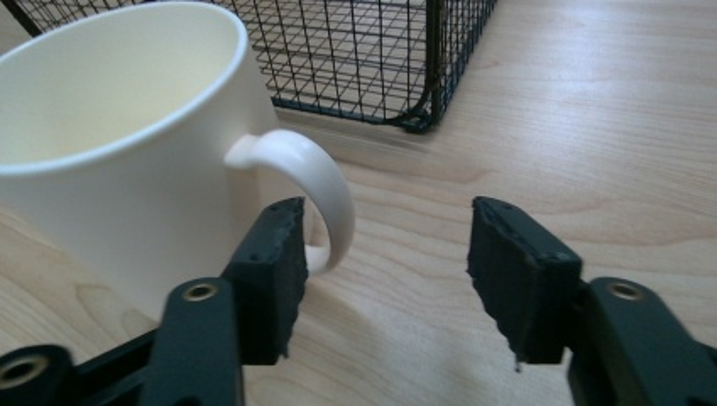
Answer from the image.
Which of the surface at column 286, row 24 or the surface at column 594, row 251 is the shorter distance from the camera? The surface at column 594, row 251
What's the depth to the surface at column 535, row 48, in cm? Approx. 24.4 centimeters
How far is the surface at column 413, row 75 from me, looking through this camera, in cm? Approx. 23.8 centimeters
how much farther is the surface at column 371, row 234 compared to the surface at column 225, row 126
Use cm. Approx. 6.7 centimeters
The surface at column 535, row 48 to the surface at column 413, row 75, how far, in cm? Approx. 8.5 centimeters
